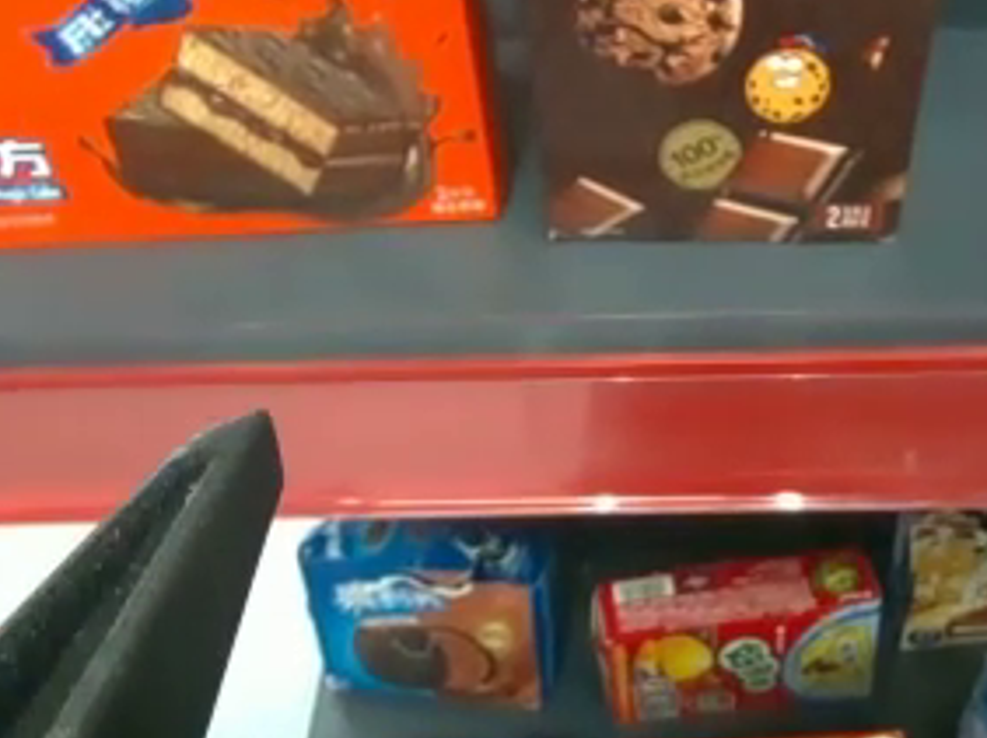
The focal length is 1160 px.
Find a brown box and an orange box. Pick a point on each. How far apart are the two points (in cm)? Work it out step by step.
Brown box: pixel (729, 1), depth ≈ 23.1 cm
Orange box: pixel (54, 64), depth ≈ 25.2 cm
Difference across the image ≈ 14.6 cm
Depth difference = 25.2 - 23.1 = 2.1 cm
Distance = √(difference across the image² + depth difference²) = √(14.6² + 2.1²) = 14.8 cm
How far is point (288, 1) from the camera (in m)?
0.241
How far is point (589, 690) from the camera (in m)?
0.636
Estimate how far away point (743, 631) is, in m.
0.591
